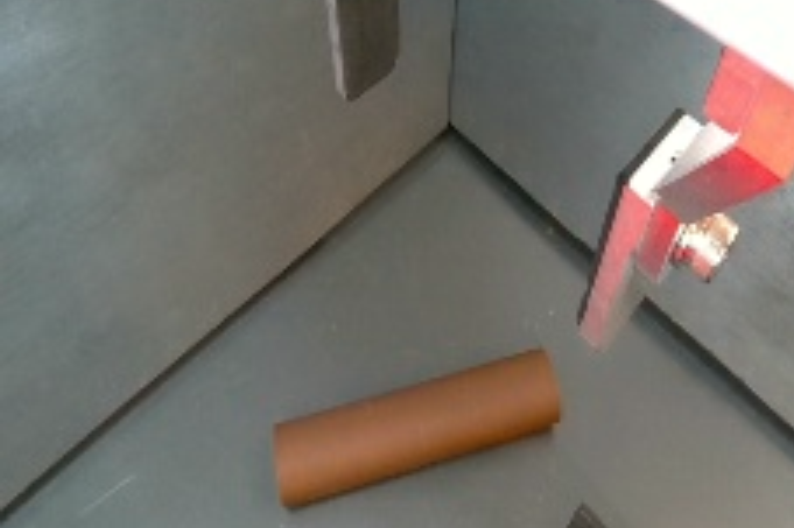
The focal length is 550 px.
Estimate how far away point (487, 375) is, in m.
0.297
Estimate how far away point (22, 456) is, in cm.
28.1
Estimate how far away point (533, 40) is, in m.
0.380
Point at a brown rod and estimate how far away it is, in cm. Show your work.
Pixel: (407, 431)
Edges: (276, 468), (555, 387)
Size in pixels = sqrt((555 - 276)^2 + (468 - 387)^2) = 291 px
Physical size ≈ 14.8 cm
Depth = focal length * physical size / size in pixels = 550 * 14.8 / 291 = 28.0 cm
